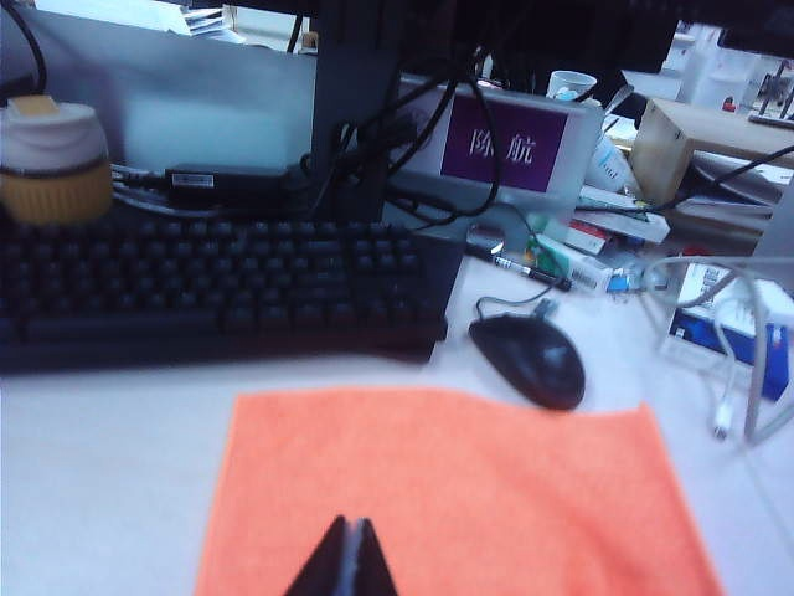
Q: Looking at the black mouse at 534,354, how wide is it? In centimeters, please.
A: roughly 5.8 cm
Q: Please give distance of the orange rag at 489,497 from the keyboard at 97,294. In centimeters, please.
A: roughly 29.2 cm
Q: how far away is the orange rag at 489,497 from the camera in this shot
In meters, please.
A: roughly 0.340 m
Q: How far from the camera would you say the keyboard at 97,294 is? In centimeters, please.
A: roughly 38.7 cm
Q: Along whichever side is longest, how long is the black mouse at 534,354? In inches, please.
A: roughly 3.6 in
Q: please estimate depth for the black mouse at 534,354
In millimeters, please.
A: roughly 416 mm
